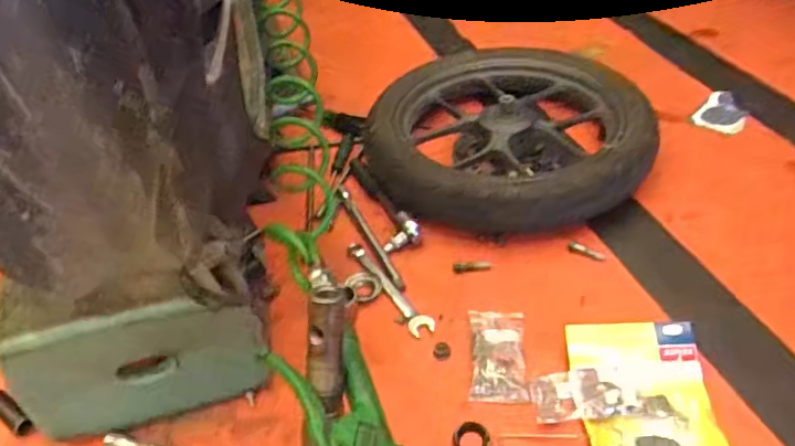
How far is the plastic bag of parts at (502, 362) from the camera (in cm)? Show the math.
Edge pixels: (498, 312), (499, 402)
Actual span across the view: about 11.2 cm
Span in pixels = sqrt((499 - 498)^2 + (402 - 312)^2) = 90 px
Focal length: about 650 px
Distance = focal length * actual span / span in pixels = 650 * 11.2 / 90 = 80.9 cm
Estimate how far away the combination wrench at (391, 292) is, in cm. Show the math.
Edge pixels: (348, 247), (431, 332)
Actual span across the view: about 16.8 cm
Span in pixels = sqrt((431 - 348)^2 + (332 - 247)^2) = 119 px
Distance = focal length * actual span / span in pixels = 650 * 16.8 / 119 = 91.8 cm
